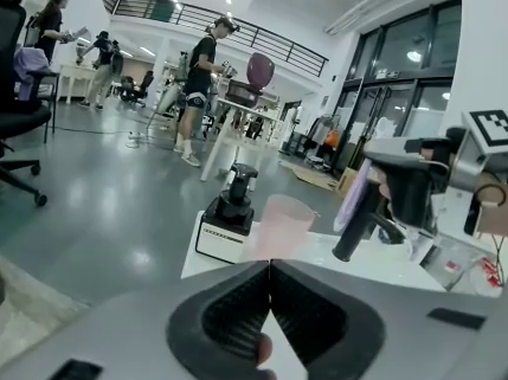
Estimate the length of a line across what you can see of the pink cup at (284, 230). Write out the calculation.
True size ≈ 7.3 cm
Edges: (260, 223), (306, 237)
Size in pixels = √((306 - 260)² + (237 - 223)²) = 48 px
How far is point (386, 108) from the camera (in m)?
3.226
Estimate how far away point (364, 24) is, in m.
3.810
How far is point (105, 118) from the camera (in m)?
2.304
